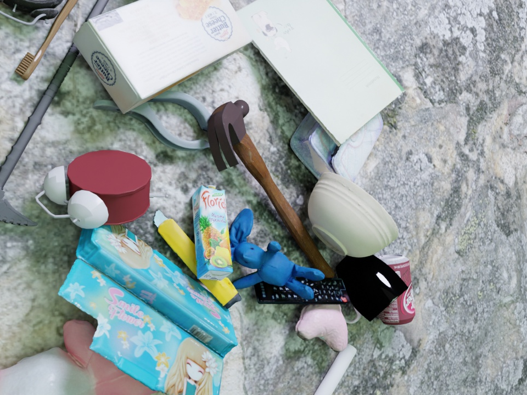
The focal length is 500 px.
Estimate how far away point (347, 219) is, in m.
0.730
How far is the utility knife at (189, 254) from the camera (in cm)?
66.9
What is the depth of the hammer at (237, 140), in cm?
74.7
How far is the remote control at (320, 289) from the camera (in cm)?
76.1
